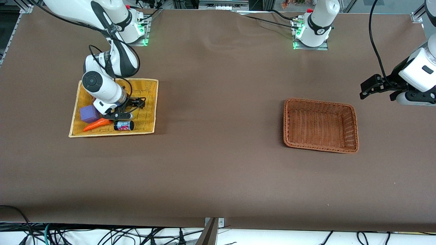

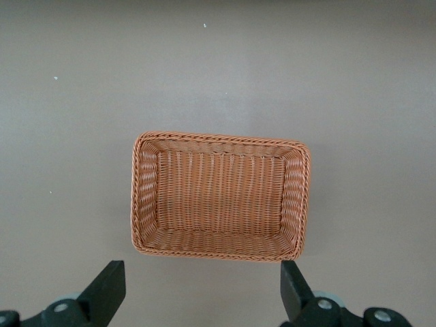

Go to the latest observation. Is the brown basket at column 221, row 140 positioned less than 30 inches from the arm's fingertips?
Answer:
yes
